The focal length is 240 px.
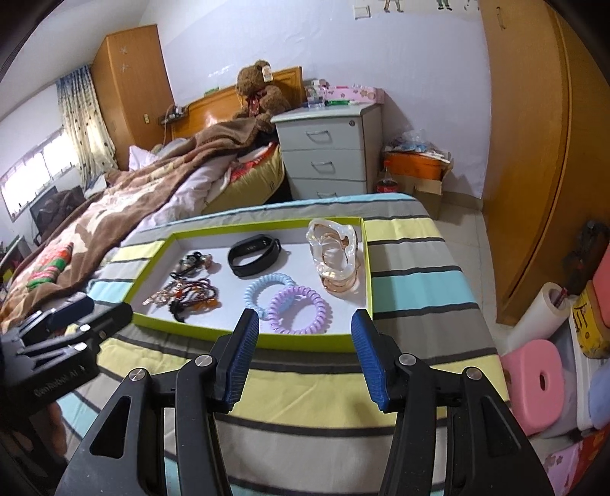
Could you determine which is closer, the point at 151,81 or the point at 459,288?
the point at 459,288

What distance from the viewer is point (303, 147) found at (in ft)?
3.098

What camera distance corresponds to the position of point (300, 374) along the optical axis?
17.1cm

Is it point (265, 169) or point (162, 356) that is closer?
point (162, 356)

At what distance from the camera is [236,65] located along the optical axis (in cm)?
123.2

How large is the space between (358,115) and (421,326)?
0.829 meters

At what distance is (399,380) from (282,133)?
1.052 m

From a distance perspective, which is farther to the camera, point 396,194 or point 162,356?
point 396,194

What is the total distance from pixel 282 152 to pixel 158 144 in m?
1.561

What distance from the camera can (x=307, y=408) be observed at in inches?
5.83

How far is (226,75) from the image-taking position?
1.316 m

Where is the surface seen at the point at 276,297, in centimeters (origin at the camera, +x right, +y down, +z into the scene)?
(-2.5, 3.8, 21.5)

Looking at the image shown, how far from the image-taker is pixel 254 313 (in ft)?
0.365

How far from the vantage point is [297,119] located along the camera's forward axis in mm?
867

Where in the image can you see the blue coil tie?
[267,292]

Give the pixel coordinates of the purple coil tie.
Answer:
(298, 311)

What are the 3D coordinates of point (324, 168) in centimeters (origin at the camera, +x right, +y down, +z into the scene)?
(9.2, -38.1, 97.3)

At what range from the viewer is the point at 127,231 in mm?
579

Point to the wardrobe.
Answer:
(534,153)

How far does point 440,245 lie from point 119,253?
1.893 feet
